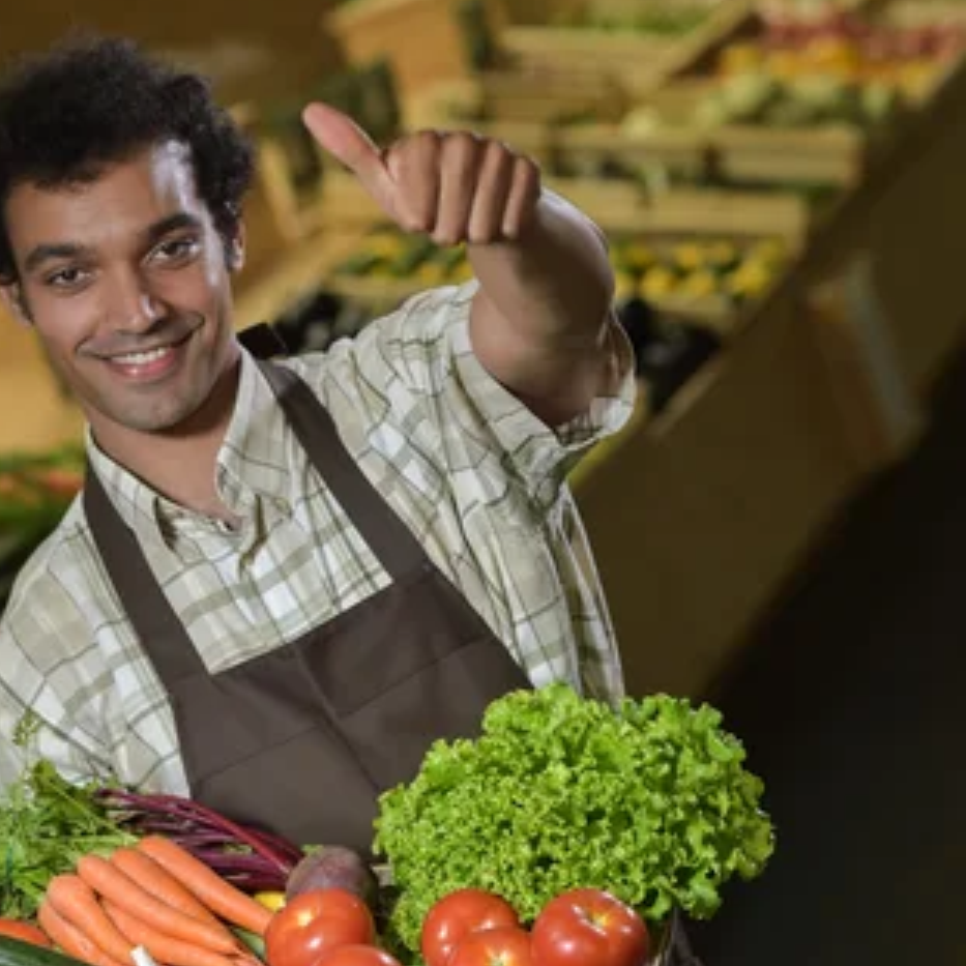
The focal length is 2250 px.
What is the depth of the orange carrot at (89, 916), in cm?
222.6
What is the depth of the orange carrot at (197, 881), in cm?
226.4
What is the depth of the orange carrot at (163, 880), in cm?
224.1
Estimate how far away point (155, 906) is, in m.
2.223
